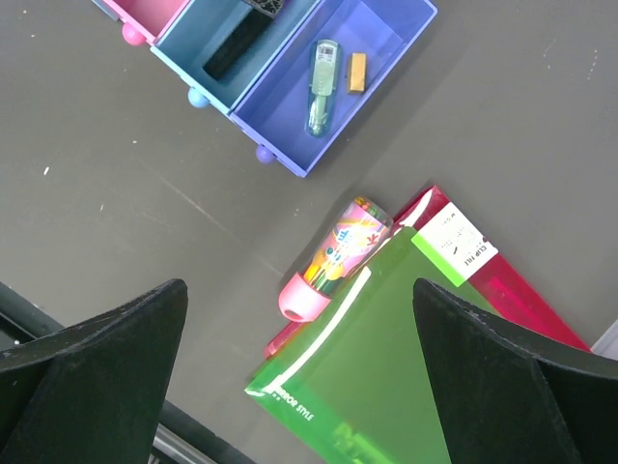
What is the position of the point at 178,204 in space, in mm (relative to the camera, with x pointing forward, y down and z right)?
(372, -30, -129)

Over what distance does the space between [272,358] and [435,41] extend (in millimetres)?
352

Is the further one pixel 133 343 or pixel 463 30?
pixel 463 30

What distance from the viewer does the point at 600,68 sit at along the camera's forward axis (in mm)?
372

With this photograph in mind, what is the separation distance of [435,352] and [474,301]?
0.957 feet

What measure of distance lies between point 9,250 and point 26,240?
0.02 meters

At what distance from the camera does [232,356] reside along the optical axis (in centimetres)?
39.4

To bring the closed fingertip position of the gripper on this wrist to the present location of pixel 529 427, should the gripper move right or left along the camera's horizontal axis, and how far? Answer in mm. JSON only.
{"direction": "right", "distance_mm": 47}

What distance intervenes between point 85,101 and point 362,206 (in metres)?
0.28

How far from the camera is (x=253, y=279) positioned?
0.38m

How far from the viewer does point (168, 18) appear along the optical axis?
0.35 metres

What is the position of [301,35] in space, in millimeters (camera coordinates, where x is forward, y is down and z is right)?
(300, -159, -6)

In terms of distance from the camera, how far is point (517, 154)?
1.245 feet

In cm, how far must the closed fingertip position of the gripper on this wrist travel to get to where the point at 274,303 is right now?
24.6

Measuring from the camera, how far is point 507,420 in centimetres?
8.1

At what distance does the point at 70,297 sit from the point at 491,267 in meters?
0.43

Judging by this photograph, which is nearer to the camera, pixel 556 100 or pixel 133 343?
pixel 133 343

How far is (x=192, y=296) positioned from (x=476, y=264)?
0.29 m

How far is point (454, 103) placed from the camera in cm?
37.1

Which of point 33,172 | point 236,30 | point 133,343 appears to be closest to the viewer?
point 133,343

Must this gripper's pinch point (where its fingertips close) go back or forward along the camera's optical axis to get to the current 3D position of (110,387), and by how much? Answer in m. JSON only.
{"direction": "back", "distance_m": 0.059}

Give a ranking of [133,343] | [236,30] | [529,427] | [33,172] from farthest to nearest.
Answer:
1. [33,172]
2. [236,30]
3. [133,343]
4. [529,427]

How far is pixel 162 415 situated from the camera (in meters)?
0.41

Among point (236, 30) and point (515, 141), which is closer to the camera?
point (236, 30)

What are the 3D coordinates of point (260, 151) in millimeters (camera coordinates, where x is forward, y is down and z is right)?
(327, -72, -42)

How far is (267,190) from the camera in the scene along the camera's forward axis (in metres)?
0.37

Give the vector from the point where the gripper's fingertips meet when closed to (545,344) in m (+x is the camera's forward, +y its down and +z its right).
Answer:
(-0.065, 0.005, 0.057)
